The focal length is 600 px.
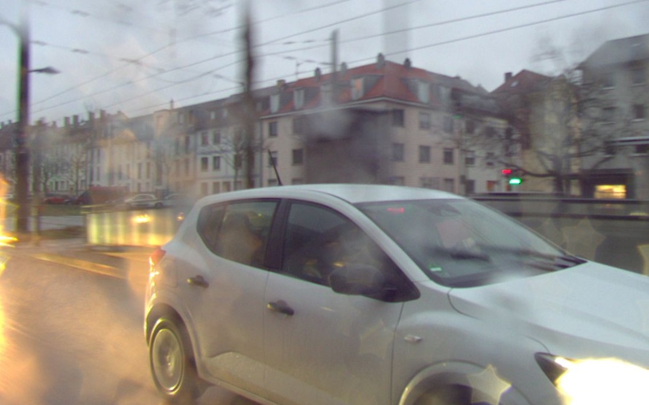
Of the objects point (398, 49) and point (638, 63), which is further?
point (638, 63)

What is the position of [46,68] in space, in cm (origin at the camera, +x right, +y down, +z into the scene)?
(-816, -391, 1898)

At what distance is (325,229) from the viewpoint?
4.19 meters

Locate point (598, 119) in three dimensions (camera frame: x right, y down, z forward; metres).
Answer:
(18.27, -5.39, 37.92)

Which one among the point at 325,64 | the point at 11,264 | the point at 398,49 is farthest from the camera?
the point at 325,64

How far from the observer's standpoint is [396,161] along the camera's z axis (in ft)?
22.8

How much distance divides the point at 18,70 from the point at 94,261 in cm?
926

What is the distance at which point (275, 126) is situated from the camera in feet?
223

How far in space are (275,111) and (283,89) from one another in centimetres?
689

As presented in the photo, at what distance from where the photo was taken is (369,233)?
13.3 feet

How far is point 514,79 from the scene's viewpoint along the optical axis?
249ft

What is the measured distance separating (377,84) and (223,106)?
91.1 ft

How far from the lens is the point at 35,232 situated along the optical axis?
20.8 meters

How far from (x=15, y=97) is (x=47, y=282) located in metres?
10.1

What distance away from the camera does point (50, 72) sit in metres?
19.1

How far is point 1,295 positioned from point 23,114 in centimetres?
1098

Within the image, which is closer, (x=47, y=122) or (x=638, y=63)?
(x=47, y=122)

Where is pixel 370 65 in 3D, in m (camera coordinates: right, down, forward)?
(4.82, -13.53, 60.80)

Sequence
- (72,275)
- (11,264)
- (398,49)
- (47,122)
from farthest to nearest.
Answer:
(47,122)
(11,264)
(72,275)
(398,49)

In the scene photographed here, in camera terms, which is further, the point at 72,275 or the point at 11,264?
the point at 11,264

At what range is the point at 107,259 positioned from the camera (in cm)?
1203

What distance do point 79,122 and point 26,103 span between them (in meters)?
29.6

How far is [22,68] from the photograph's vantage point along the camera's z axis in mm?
18597
